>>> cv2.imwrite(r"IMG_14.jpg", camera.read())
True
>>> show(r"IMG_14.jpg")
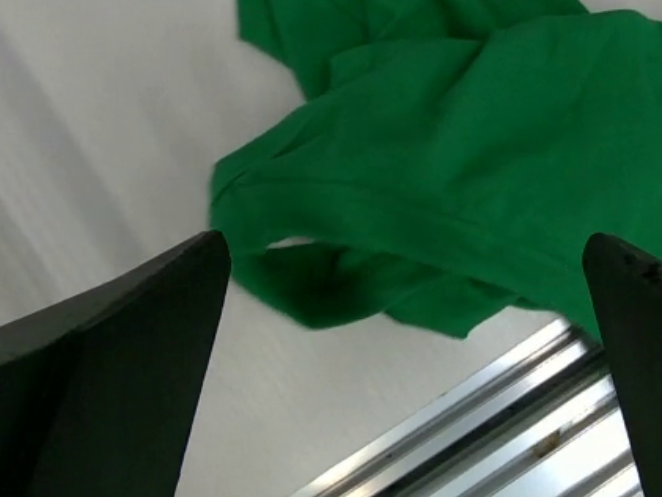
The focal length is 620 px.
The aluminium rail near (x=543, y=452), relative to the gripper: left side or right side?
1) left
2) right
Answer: 2
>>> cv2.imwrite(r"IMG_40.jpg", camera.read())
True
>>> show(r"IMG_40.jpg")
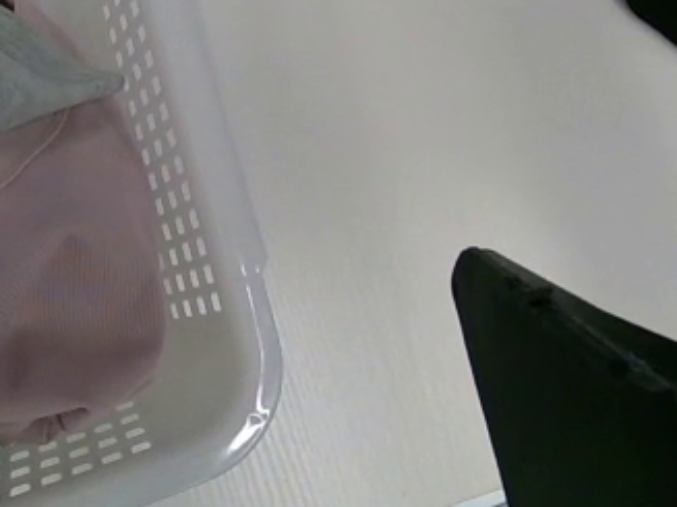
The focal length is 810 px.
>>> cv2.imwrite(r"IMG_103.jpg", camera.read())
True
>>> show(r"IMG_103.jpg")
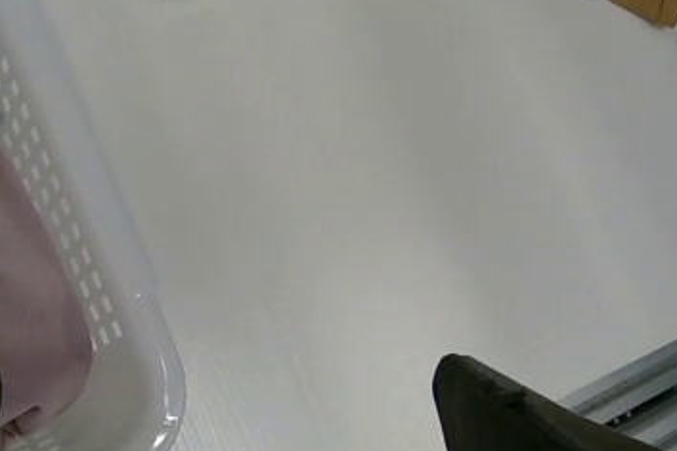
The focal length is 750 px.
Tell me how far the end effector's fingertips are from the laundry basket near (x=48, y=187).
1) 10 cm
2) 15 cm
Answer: 2
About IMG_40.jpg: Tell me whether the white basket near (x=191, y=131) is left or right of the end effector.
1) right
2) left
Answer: 2
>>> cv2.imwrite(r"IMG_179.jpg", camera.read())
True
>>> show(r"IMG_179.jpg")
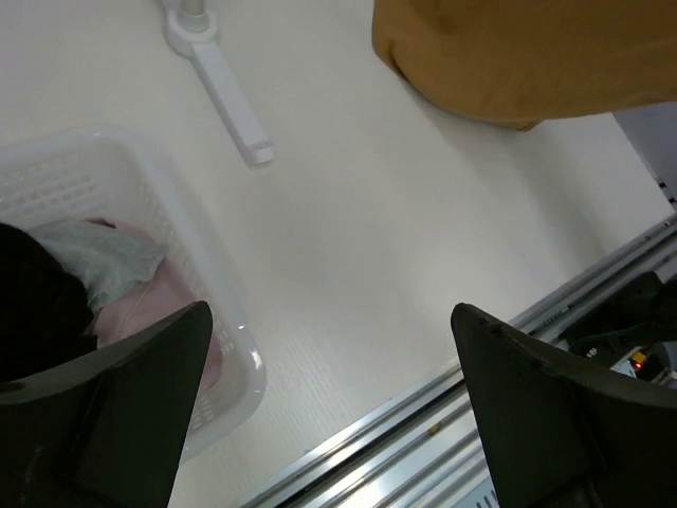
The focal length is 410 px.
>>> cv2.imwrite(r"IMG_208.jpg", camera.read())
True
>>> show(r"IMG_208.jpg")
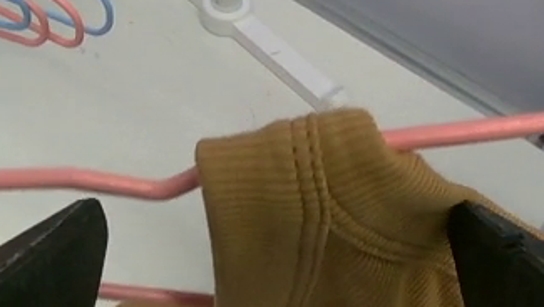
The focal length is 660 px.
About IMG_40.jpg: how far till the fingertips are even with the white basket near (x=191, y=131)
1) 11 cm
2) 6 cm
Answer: 1
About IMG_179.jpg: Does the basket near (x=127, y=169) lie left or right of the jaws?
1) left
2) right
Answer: 1
